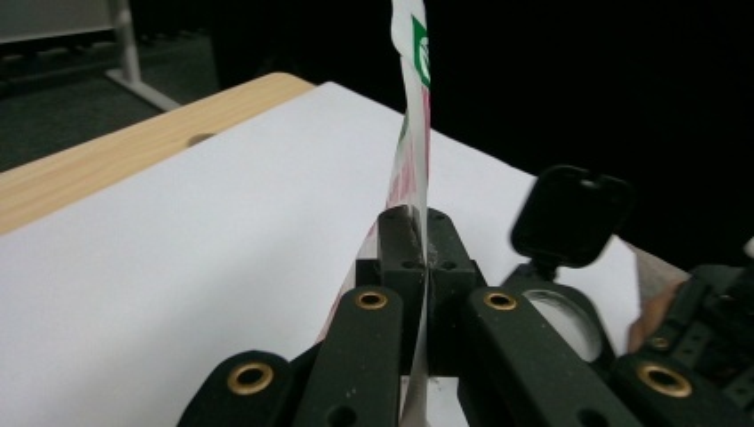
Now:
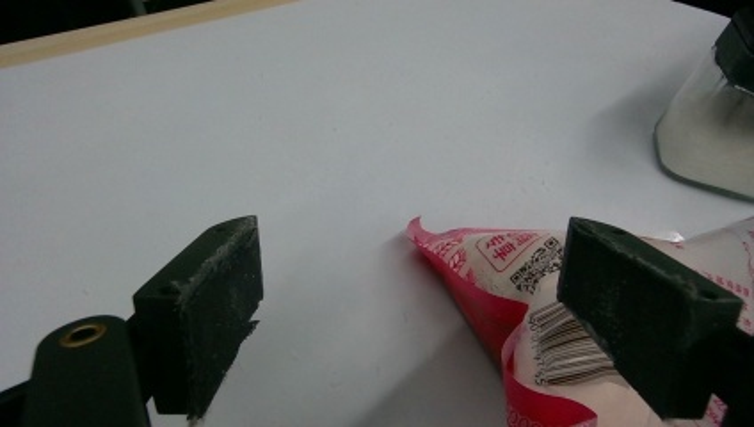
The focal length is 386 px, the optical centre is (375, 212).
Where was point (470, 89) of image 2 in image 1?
[292, 327]
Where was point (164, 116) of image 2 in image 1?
out of view
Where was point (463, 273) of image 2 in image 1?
out of view
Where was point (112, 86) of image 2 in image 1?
out of view
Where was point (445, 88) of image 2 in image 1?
[265, 332]
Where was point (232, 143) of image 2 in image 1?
out of view
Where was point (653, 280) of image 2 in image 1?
on the gripper
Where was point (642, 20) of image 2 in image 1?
[446, 177]
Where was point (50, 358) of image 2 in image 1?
on the gripper
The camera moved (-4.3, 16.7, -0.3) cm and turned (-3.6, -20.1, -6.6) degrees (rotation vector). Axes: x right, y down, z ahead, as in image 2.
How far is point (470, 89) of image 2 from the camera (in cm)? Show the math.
In image 1: (292, 327)
Lens distortion: small
With the camera's turn undone = (292, 327) rotated by (3.6, 20.1, 6.6) degrees = (418, 297)
Parallax in y = 297 - 89 = 208 px
Pixels from centre = 297 - 212 = 85 px
Depth = (focal length * move down - pixels from centre * move ahead) / parallax = (386 * 16.7 - 85 * (-0.3)) / 208 = (6446.2 - (-25.5)) / 208 = 6471.7 / 208 = 31.1 cm
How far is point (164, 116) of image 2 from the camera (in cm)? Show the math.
In image 1: out of view, so can't triangulate
Estimated depth: about 26.1 cm
